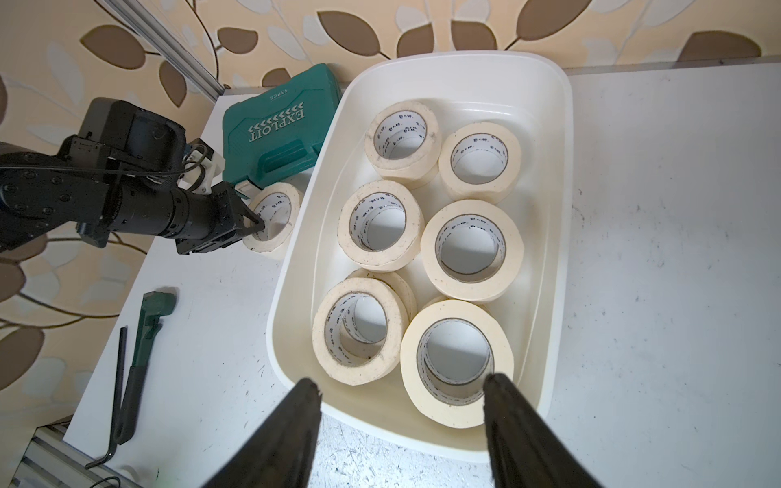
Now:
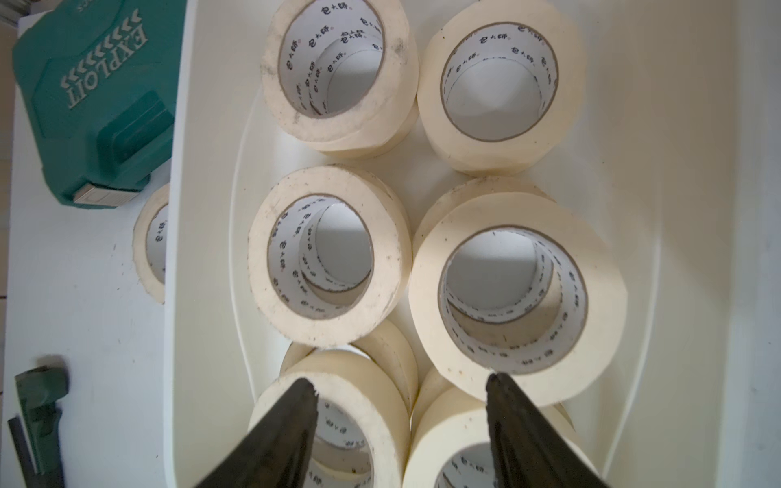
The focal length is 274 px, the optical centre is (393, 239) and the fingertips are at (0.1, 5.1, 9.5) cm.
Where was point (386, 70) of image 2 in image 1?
[425, 144]
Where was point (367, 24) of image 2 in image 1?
[418, 125]
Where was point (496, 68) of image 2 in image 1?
[482, 155]
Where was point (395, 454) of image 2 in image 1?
[400, 324]
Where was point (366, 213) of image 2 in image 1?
[406, 203]
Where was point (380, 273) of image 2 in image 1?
[407, 231]
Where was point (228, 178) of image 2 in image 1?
[332, 183]
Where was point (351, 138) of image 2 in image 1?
[403, 170]
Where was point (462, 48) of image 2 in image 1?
[464, 141]
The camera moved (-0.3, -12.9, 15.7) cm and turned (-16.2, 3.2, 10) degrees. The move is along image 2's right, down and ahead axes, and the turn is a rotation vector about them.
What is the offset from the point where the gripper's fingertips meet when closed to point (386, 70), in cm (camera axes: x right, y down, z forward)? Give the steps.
Same point in image 1: (425, 144)
Lens distortion: small, but non-square pixels can throw off triangulation
Estimated depth ≈ 18.1 cm
Right of the camera ≈ -0.5 cm
Down from the camera ≈ -10.4 cm
Offset = (right, down, depth) - fingertips = (-0.5, -10.4, 18.1) - (0.1, 5.1, 9.5) = (-0.6, -15.5, 8.6) cm
Between the fingers? no
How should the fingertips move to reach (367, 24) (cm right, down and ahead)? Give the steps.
Same point in image 1: (418, 125)
Lens distortion: small
With the camera's turn undone = (418, 125) rotated by (16.2, -3.2, -10) degrees = (374, 18)
Parallax in x = 374 - 367 = 7 px, too small to triangulate
Estimated depth ≈ 21.1 cm
Right of the camera ≈ -2.1 cm
Down from the camera ≈ -15.5 cm
Offset = (right, down, depth) - fingertips = (-2.1, -15.5, 21.1) - (0.1, 5.1, 9.5) = (-2.2, -20.6, 11.6) cm
Between the fingers? no
